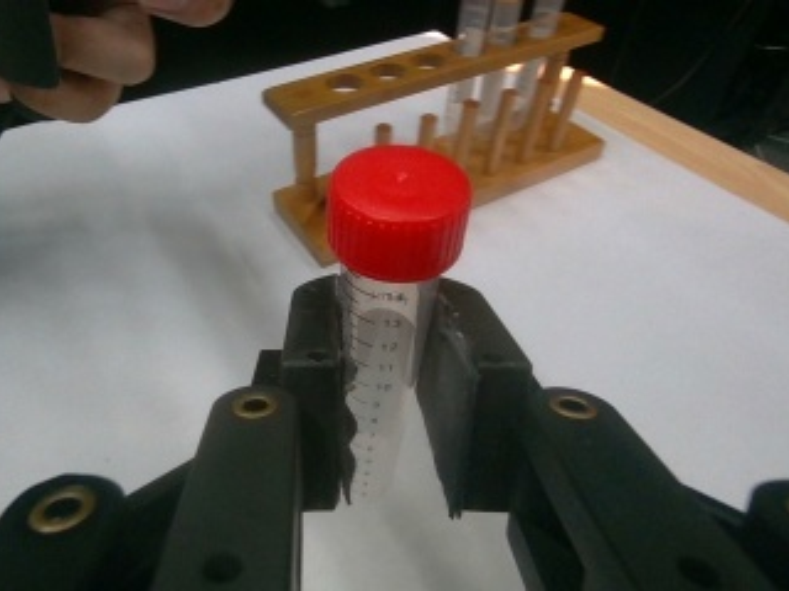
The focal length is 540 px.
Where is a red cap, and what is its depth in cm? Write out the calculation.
Position in the image: (400, 190)
Endpoints: (329, 214), (467, 214)
Apparent span = 467 - 329 = 138 px
Actual span ≈ 1.7 cm
Depth = focal length · actual span / apparent span = 540 · 1.7 / 138 = 6.7 cm
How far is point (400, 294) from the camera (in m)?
0.08
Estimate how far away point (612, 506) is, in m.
0.05
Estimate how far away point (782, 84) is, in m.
1.24
